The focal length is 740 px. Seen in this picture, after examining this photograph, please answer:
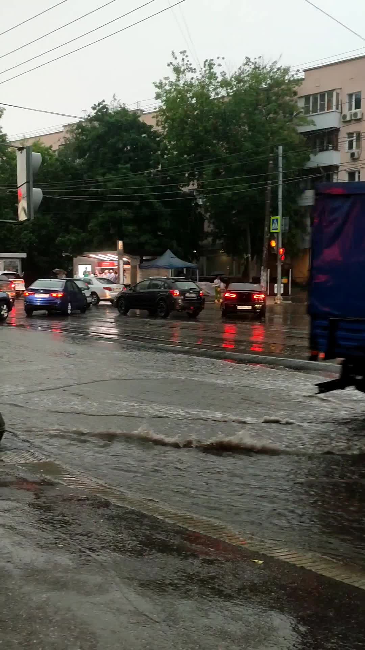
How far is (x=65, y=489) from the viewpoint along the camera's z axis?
18.9ft

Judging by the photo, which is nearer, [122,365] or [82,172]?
[122,365]

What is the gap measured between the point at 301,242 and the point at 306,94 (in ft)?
35.3

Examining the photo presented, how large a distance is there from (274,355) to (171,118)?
43673mm

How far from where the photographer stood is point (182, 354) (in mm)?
15617

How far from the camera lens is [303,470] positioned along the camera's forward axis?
21.5ft

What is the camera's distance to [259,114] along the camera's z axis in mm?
51688

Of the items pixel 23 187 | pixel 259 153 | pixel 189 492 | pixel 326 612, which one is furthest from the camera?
pixel 259 153

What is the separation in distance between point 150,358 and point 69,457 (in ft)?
26.1

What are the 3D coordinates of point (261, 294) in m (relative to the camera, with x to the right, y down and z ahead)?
(3.05, -1.17, 28.77)

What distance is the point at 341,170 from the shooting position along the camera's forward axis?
174 feet

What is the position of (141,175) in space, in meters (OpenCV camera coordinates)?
(-3.01, -11.04, 54.91)

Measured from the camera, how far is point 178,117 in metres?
55.0

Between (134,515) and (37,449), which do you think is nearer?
(134,515)

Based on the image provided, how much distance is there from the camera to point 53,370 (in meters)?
12.9

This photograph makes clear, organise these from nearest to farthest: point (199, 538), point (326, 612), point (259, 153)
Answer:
point (326, 612) < point (199, 538) < point (259, 153)

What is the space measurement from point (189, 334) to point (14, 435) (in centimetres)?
1300

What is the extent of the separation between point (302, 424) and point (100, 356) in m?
7.25

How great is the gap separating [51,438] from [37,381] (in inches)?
157

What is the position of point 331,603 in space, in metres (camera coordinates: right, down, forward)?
(0.73, 1.37, 3.65)

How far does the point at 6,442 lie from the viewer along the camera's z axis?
7559 millimetres

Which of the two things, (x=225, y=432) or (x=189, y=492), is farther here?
(x=225, y=432)

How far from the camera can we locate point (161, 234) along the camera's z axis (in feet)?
184
